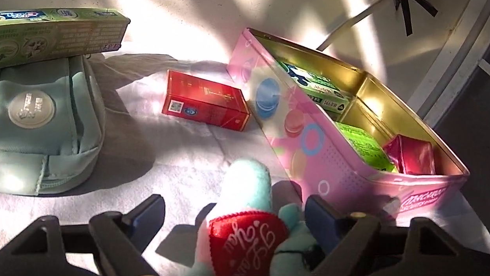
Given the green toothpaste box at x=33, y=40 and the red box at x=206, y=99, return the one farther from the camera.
red box
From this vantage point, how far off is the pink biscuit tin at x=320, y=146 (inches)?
9.9
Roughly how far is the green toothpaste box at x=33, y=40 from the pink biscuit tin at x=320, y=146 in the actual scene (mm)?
269
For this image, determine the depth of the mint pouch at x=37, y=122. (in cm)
16.1
